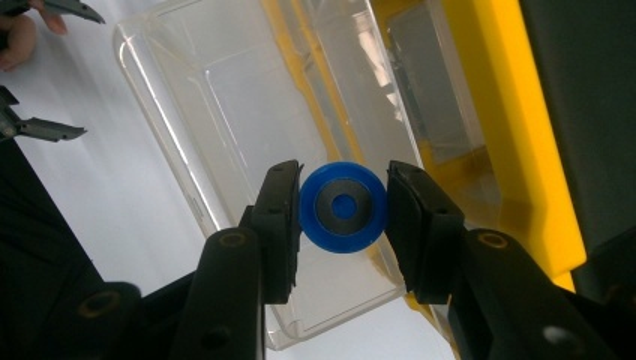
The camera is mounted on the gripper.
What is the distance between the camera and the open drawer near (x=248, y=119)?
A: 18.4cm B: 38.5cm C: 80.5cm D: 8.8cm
B
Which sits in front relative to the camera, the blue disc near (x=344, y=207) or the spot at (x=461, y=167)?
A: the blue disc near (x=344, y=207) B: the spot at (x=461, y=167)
A
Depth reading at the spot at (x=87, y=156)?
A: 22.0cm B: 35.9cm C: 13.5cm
B
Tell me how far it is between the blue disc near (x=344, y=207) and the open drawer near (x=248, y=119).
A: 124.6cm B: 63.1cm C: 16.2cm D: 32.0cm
D
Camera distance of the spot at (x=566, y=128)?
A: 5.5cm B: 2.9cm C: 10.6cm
C
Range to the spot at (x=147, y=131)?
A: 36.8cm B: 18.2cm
A
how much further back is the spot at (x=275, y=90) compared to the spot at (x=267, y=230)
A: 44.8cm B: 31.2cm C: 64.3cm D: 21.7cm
B
